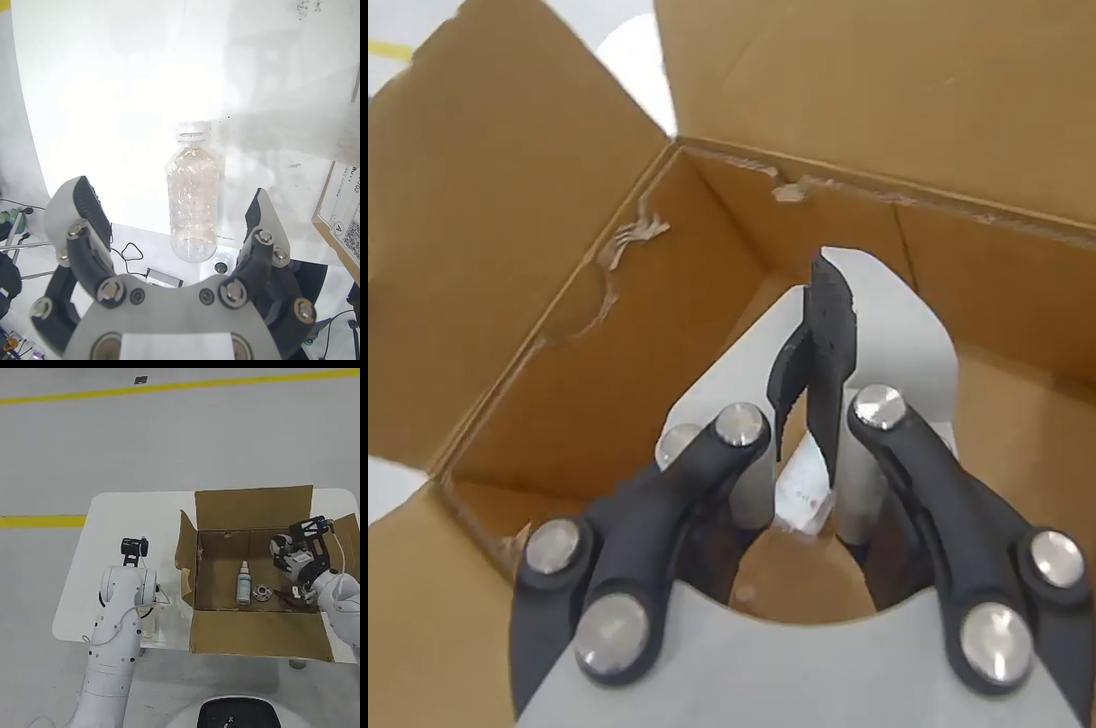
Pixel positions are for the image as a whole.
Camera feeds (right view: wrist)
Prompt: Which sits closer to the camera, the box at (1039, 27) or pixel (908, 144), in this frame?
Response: the box at (1039, 27)

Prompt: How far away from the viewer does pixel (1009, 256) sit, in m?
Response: approximately 0.22 meters

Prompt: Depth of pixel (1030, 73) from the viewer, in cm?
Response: approximately 15 centimeters

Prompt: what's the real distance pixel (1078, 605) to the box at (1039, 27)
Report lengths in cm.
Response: approximately 18 centimeters

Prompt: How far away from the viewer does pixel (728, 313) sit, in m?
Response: approximately 0.42 meters

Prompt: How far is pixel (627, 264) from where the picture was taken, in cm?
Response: approximately 33 centimeters

